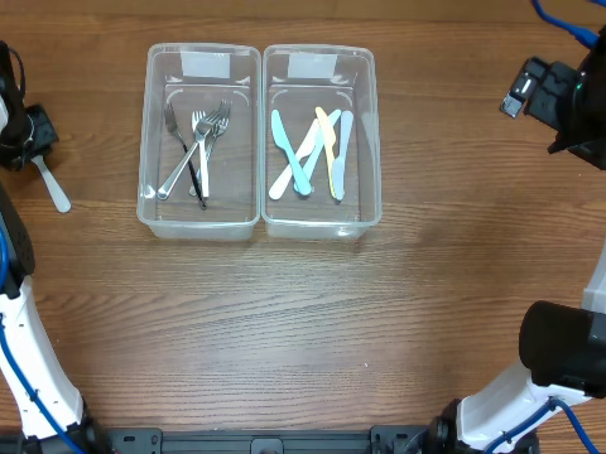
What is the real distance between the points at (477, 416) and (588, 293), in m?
0.25
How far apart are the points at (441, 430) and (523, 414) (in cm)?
14.7
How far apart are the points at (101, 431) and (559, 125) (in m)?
0.65
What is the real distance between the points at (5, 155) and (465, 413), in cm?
73.1
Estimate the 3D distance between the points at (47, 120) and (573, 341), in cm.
76.3
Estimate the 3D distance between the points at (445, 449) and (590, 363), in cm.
30.3
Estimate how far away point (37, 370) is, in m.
0.63
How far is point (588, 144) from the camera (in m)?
0.62
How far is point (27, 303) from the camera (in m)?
0.61
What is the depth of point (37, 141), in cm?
87.6
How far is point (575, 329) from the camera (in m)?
0.45
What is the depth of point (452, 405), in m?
0.73
